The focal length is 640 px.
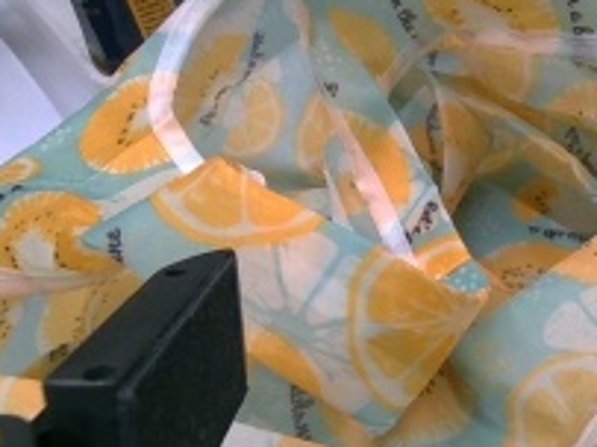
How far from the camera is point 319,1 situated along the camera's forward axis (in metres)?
0.200

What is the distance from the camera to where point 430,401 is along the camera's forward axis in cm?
18.4

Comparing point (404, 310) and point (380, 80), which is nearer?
point (404, 310)

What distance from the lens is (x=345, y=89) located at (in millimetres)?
201

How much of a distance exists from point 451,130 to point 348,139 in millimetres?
43

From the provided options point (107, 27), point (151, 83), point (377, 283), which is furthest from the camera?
point (107, 27)

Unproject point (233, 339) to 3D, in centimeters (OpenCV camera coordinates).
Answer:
(-0.9, 1.6, 9.3)

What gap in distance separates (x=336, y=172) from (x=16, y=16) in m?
0.434

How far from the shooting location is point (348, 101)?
0.201 metres

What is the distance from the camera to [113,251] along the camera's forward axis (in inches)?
6.93

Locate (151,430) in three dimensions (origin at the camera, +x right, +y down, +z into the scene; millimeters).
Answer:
(-15, 21, 68)

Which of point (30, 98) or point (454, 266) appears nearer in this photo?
point (454, 266)

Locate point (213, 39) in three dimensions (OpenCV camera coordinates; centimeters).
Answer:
(-2.4, -5.4, 19.8)

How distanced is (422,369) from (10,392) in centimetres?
10.5

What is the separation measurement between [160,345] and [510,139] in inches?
6.89

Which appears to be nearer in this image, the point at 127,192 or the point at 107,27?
the point at 127,192

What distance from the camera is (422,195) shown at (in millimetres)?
186

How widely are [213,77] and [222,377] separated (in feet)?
0.426

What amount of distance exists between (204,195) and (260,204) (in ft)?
0.050

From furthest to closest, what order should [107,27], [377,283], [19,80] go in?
[19,80] → [107,27] → [377,283]

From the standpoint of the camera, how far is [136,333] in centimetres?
7.4

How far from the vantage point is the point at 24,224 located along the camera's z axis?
0.609 ft

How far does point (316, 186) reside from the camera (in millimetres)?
202
